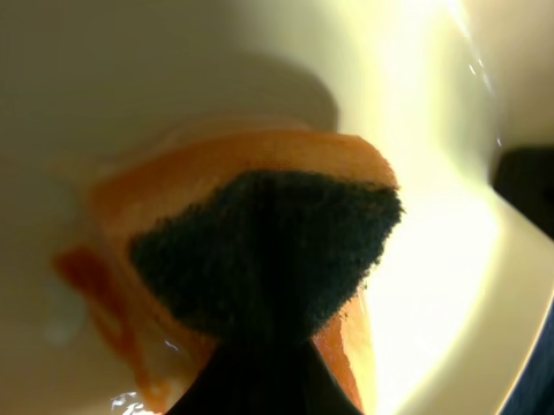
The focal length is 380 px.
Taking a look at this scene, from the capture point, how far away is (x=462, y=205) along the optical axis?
12.4 centimetres

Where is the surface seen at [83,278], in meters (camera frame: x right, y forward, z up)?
(-0.043, 0.081, -0.016)

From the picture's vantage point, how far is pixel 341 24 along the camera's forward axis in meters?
0.091

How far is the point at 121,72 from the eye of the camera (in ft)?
0.244

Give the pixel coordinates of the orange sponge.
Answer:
(263, 254)

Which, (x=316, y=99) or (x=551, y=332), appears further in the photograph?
(x=551, y=332)

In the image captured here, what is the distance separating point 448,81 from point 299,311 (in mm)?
81

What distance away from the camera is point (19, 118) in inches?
2.74

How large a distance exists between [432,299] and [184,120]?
100 mm

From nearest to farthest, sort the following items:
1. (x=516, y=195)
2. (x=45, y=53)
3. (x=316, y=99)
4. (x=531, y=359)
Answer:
(x=45, y=53) → (x=316, y=99) → (x=516, y=195) → (x=531, y=359)

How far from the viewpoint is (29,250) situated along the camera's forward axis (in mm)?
77

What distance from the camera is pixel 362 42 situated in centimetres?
9.5

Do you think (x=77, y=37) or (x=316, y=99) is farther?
(x=316, y=99)

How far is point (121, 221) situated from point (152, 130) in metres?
0.021

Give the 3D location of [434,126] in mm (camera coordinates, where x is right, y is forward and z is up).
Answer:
(46, 112, 24)

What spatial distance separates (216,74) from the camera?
83mm

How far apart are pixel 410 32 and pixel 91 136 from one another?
3.28 inches

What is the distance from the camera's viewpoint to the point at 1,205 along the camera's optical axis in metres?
0.073
